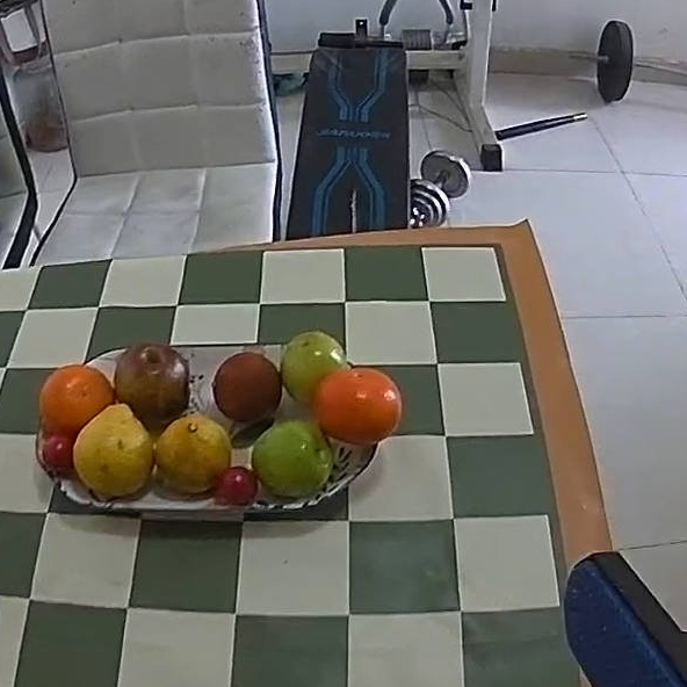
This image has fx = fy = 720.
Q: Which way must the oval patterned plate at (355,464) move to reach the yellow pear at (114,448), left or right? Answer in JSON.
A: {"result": "left"}
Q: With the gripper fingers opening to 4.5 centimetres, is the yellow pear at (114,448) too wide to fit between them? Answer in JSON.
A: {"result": true}
